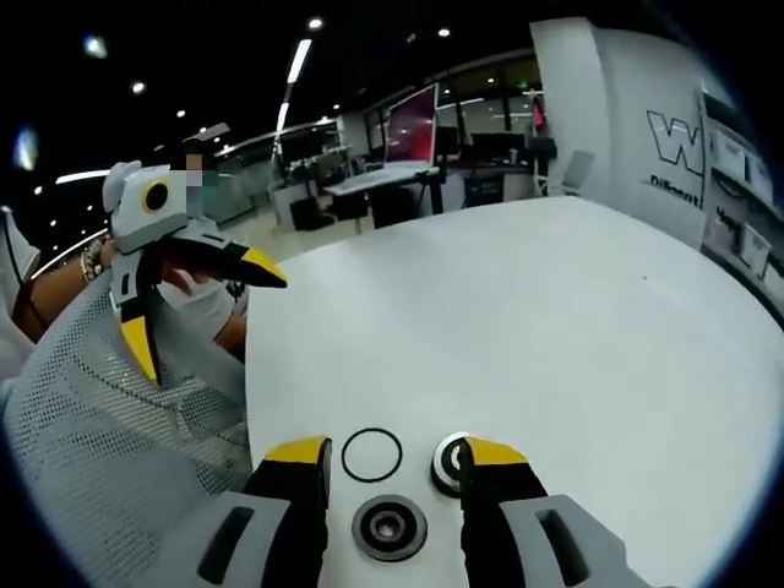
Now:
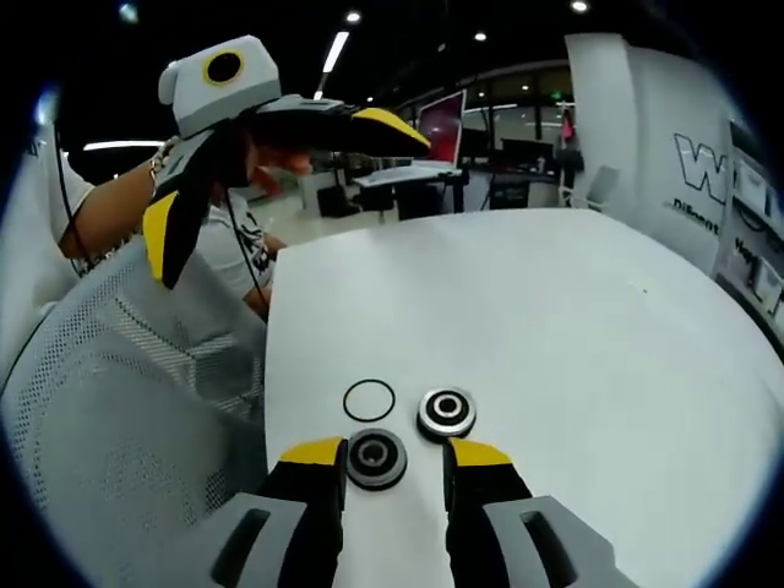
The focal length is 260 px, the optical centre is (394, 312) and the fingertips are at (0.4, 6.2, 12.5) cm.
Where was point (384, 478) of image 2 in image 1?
[402, 552]
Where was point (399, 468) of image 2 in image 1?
[419, 539]
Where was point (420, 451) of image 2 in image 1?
[441, 513]
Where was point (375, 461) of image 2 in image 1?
[391, 535]
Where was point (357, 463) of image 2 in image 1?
[369, 537]
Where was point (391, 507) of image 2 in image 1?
[410, 575]
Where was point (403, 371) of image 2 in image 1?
[404, 403]
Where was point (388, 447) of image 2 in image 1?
[405, 518]
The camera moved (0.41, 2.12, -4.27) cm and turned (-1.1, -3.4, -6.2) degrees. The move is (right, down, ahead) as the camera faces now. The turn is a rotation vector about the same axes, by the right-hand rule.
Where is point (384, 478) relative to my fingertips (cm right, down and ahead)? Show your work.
Match in image 1: (402, 552)
Lens distortion: too large to triangulate
Estimated depth ≈ 13.7 cm
Right of the camera ≈ -0.7 cm
Down from the camera ≈ 10.3 cm
From the fingertips = (right, down, depth) − fingertips = (-0.7, 10.3, 13.7) − (0.4, 6.2, 12.5) = (-1.1, 4.1, 1.2) cm
Would closing now pinch that exact spot? no
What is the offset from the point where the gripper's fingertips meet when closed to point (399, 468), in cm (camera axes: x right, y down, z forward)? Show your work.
Match in image 1: (419, 539)
Lens distortion: too large to triangulate
Estimated depth ≈ 14.3 cm
Right of the camera ≈ 0.3 cm
Down from the camera ≈ 9.9 cm
From the fingertips = (right, down, depth) − fingertips = (0.3, 9.9, 14.3) − (0.4, 6.2, 12.5) = (-0.1, 3.7, 1.8) cm
Would closing now pinch that exact spot? no
